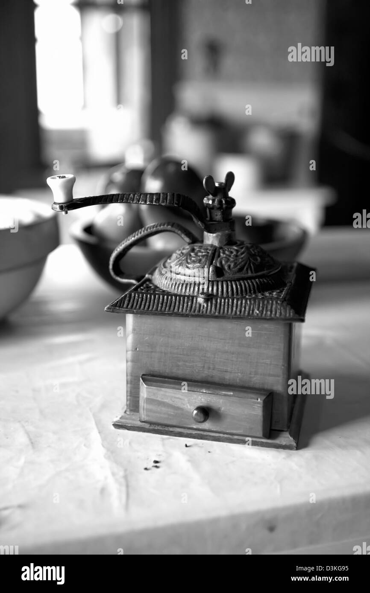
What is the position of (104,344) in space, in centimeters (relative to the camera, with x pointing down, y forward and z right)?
(8, 98, -13)

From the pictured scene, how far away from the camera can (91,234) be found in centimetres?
115

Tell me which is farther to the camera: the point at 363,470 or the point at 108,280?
the point at 108,280

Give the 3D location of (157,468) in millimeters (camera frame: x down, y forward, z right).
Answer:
(178, 632, -29)

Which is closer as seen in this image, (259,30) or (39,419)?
(39,419)

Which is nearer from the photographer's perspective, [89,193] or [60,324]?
[60,324]

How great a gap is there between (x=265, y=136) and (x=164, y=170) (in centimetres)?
324

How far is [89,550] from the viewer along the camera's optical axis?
0.54 m

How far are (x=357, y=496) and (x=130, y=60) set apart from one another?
3.98 m

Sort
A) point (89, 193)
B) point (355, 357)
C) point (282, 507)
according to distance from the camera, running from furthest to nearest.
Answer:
point (89, 193) → point (355, 357) → point (282, 507)

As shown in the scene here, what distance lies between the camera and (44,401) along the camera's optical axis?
0.79 m

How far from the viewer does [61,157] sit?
408cm

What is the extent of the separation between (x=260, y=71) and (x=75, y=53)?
1.29 meters

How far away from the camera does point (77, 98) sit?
13.1 feet

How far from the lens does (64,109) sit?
3.99m

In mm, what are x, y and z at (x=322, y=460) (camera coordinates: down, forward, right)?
(174, 646, 146)

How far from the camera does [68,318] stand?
3.61ft

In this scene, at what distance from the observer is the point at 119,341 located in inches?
38.9

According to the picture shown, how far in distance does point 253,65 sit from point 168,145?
81cm

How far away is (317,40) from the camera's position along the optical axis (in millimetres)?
4160

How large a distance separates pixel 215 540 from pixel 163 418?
17 cm

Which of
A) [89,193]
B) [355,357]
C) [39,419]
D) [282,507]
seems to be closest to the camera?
[282,507]

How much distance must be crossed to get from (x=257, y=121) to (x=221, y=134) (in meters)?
0.35
